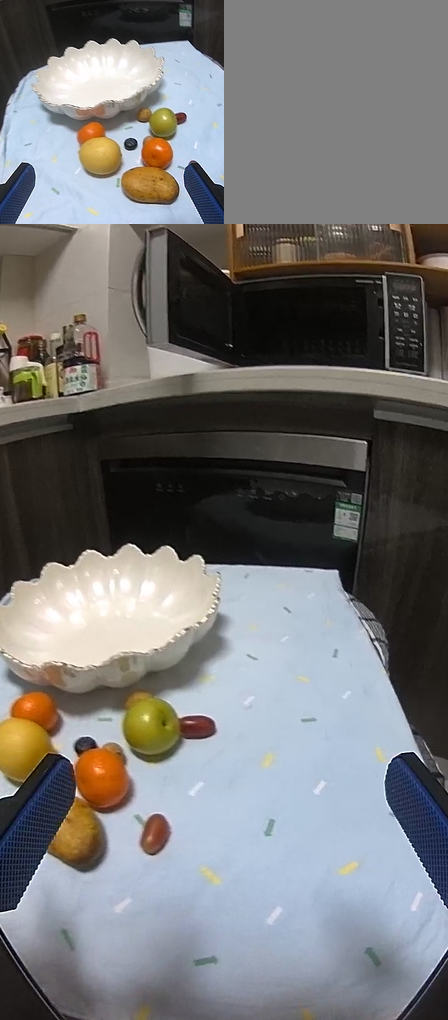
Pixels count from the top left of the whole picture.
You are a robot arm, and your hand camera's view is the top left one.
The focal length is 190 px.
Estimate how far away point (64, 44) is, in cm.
80.1
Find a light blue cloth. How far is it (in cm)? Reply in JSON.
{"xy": [213, 118], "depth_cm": 31.6}
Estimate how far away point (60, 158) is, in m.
0.302
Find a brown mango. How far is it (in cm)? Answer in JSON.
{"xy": [150, 184], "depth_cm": 21.4}
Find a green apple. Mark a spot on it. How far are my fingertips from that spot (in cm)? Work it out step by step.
Where the fingertips would meet: pixel (108, 160), depth ≈ 13.1 cm
Green apple: pixel (163, 122), depth ≈ 28.4 cm
Forward = object depth − fingertip depth = 28.4 − 13.1 = 15.3 cm
Right of the fingertips ≈ 8.3 cm
Down from the fingertips ≈ -1.8 cm
Straight-line distance = √(forward² + right² + down²) = √(15.3² + 8.3² + (-1.8)²) = 17.5 cm
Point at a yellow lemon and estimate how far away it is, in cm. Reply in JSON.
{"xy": [100, 155], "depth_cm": 24.3}
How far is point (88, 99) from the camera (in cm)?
40.8
